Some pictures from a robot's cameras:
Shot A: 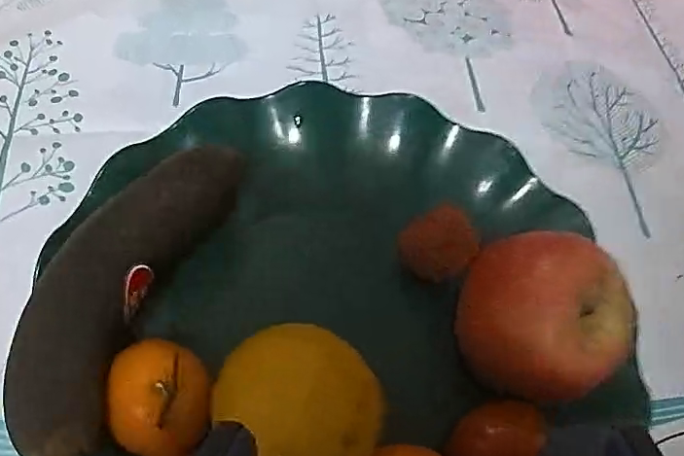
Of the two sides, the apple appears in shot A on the right.
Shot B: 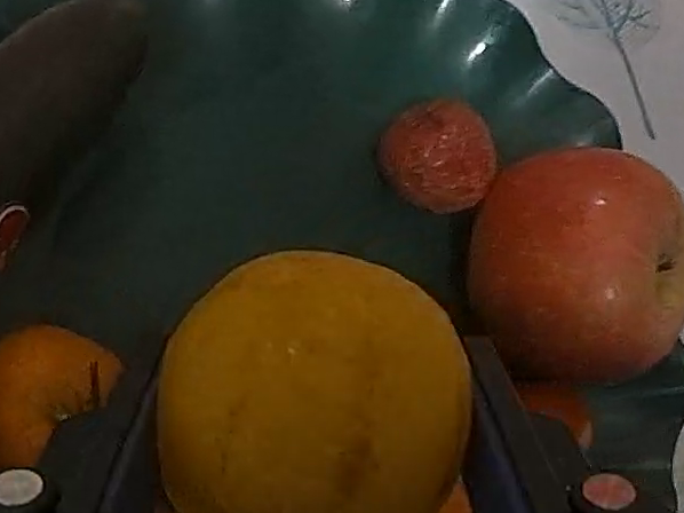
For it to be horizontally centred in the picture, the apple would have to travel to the left.
